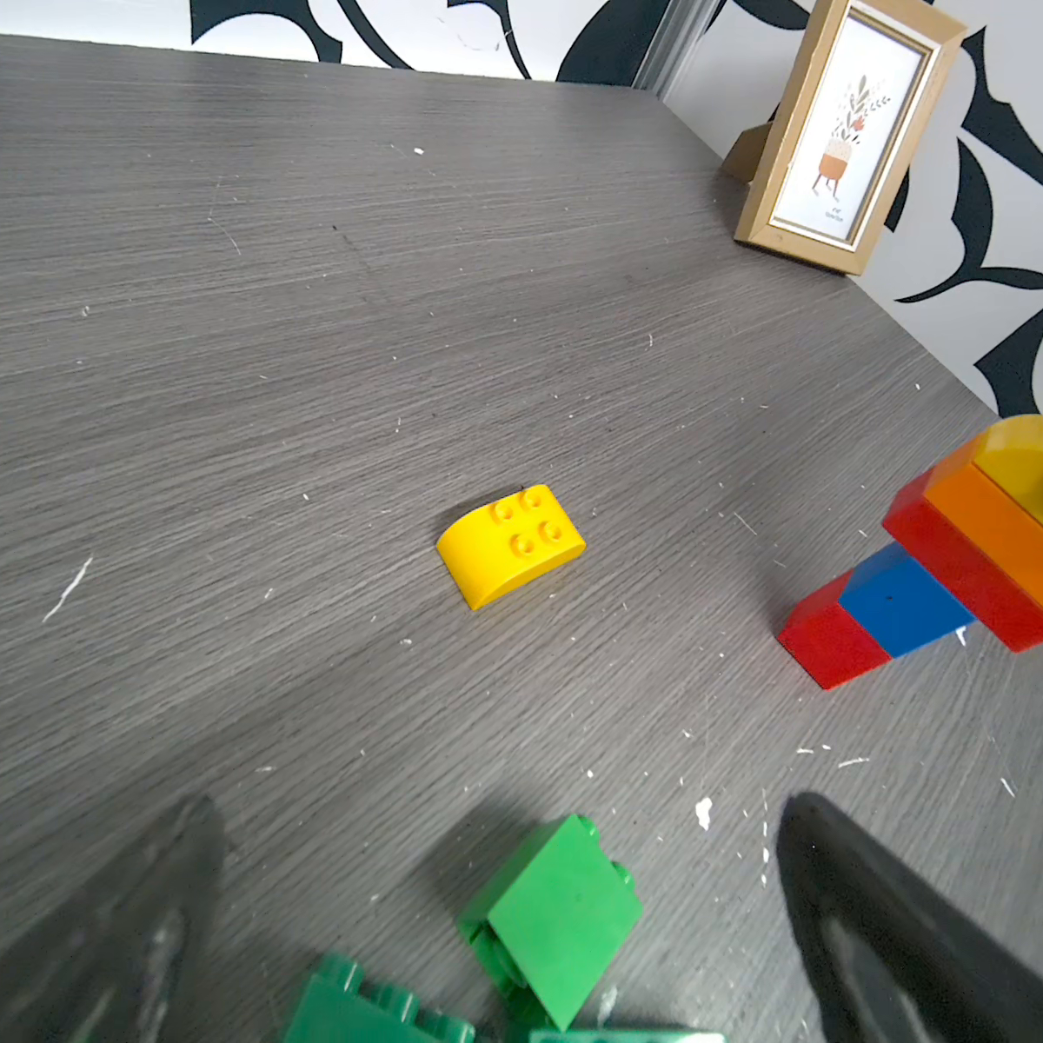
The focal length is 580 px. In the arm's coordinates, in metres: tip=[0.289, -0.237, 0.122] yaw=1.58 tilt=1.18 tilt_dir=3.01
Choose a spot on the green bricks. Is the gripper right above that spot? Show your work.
Green bricks: at (553, 911)
Where the gripper would land: (371, 911)
Error right in the picture ≈ 0.045 m
Error up in the picture ≈ -0.001 m
Picture right, in the arm's axes = (cos(yaw), sin(yaw)) = (cos(1.58), sin(1.58)) = (-0.009, 1.000)
Picture up, in the arm's axes = (-sin(yaw), cos(yaw)) = (-1.000, -0.009)
Move = error right * picture right + error up * picture up = 0.045 * (-0.009, 1.000) + (-0.001) * (-1.000, -0.009) = (0.001, 0.045) m
Goal = tip + move = (0.289, -0.237) + (0.001, 0.045) = (0.290, -0.192) m
Distance to move = sqrt(0.001^2 + 0.045^2) = 0.045 m
Lined up (within 0.02 m)? 0.045 >= 0.02, so no
